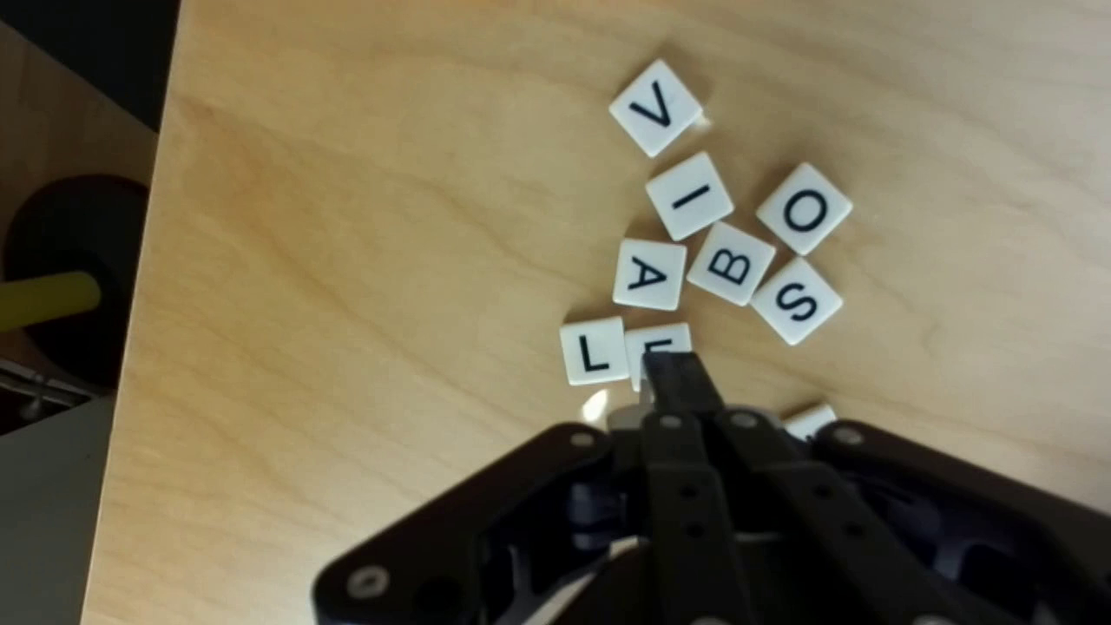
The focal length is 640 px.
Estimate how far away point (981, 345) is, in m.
0.179
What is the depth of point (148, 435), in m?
0.218
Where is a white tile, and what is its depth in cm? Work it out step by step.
Pixel: (808, 207)
Endpoints: (779, 236), (830, 183)
Apparent span = √((830 − 779)² + (236 − 183)²) = 74 px
Actual span ≈ 1.9 cm
Distance = focal length × actual span / apparent span = 640 × 1.9 / 74 = 16.4 cm
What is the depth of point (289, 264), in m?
0.197
